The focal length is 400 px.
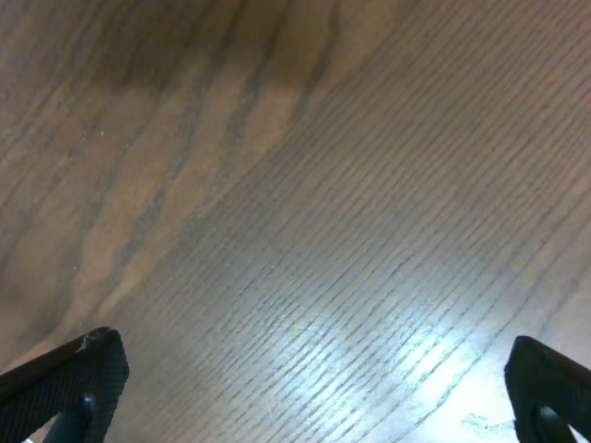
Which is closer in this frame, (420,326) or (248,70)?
(248,70)

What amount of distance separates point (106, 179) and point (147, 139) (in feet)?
0.093

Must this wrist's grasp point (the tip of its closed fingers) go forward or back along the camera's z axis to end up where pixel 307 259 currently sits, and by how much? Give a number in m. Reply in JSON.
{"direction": "forward", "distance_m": 0.106}

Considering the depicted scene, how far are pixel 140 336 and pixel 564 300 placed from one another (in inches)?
8.76

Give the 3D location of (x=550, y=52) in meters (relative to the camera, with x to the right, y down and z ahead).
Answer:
(0.118, -0.078, 0.178)

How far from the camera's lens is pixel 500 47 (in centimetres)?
17.8

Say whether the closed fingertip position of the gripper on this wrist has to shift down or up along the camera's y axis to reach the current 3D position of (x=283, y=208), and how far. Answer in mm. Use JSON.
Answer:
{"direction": "up", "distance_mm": 41}

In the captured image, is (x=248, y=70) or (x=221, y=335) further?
(x=221, y=335)

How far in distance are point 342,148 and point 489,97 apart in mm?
72

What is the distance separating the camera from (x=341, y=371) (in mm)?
213

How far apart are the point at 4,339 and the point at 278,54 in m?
0.203

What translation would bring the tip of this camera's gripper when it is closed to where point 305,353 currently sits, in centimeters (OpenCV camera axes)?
(0.2, 3.6, 11.7)

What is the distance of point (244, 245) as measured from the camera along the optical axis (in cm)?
20.0

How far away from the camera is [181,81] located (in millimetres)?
186

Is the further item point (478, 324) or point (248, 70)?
point (478, 324)

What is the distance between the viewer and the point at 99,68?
0.186 meters

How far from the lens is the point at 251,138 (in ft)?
0.623

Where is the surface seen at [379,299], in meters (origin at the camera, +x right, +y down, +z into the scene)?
(0.044, 0.040, 0.204)

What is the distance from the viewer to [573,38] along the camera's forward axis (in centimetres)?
17.6

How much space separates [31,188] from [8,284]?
0.053 meters

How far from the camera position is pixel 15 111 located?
0.190 m

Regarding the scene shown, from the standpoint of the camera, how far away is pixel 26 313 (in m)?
0.211

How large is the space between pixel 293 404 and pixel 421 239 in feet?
0.371

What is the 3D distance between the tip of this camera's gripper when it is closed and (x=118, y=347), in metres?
0.046

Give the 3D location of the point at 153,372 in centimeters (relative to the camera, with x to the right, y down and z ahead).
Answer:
(-7.6, 8.1, 21.6)
